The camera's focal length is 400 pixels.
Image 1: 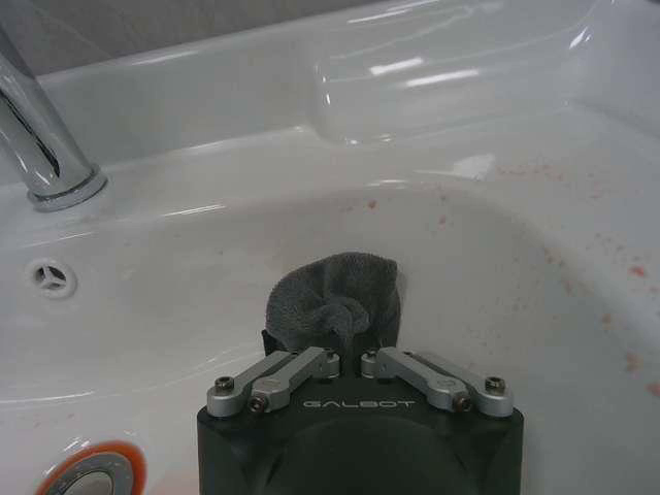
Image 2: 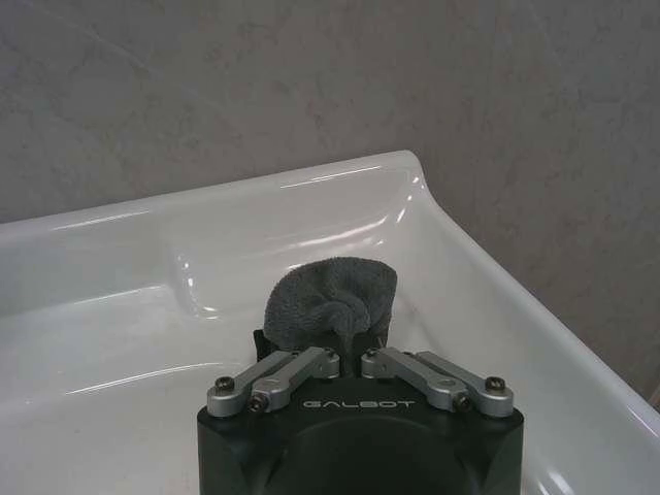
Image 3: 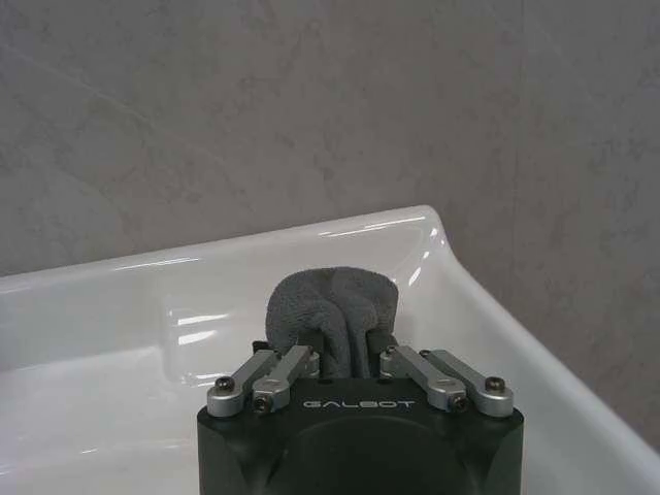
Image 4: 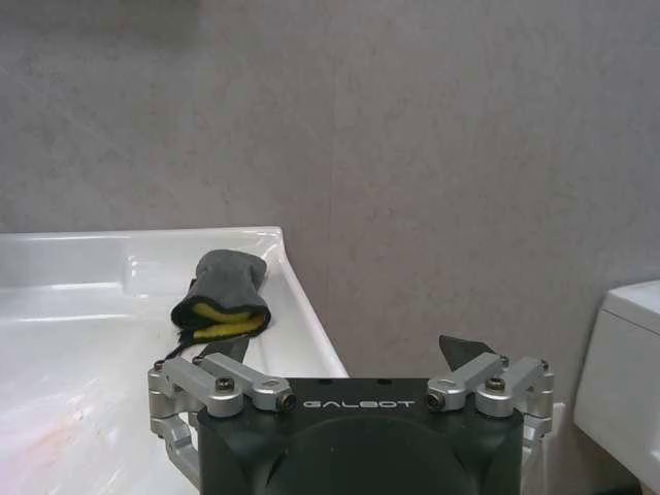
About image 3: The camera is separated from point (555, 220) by 35.5 centimetres.
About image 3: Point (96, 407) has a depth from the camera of 26.6 centimetres.
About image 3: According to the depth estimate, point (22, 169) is 27.7 centimetres from the camera.
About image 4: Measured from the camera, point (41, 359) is 41.6 centimetres away.
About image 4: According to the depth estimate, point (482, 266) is 75.6 centimetres from the camera.
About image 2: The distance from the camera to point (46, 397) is 26.4 centimetres.
